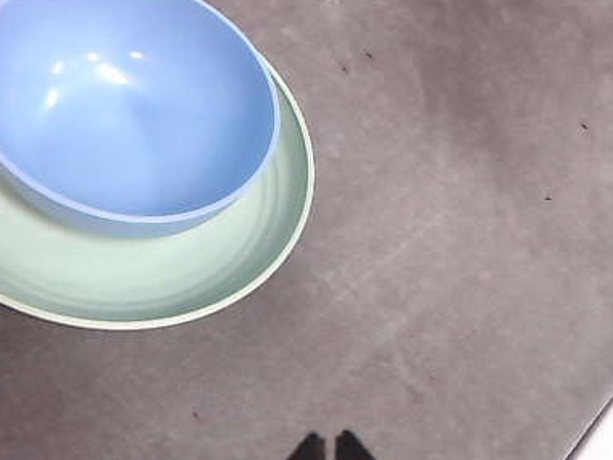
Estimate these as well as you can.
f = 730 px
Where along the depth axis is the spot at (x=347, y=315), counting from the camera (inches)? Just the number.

15.2

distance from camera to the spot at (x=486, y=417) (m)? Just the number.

0.381

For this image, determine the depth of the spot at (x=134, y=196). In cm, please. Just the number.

37.5

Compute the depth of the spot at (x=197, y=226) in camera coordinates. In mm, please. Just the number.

373

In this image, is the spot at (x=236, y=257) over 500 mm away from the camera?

No

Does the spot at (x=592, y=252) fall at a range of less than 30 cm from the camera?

No

